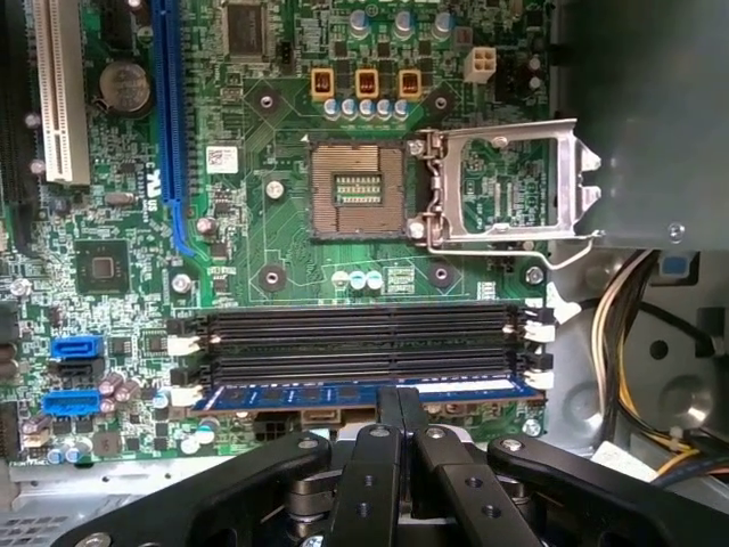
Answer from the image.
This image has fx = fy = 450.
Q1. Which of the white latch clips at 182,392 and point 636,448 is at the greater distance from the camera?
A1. Point 636,448.

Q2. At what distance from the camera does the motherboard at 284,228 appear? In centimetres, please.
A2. 19.7 centimetres.

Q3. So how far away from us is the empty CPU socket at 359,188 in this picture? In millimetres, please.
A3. 197 millimetres.

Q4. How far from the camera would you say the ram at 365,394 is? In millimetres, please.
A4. 186 millimetres.

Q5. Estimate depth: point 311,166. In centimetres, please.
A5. 19.4 centimetres.

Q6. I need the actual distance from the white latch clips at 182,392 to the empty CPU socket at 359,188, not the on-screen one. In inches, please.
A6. 4.4 inches.

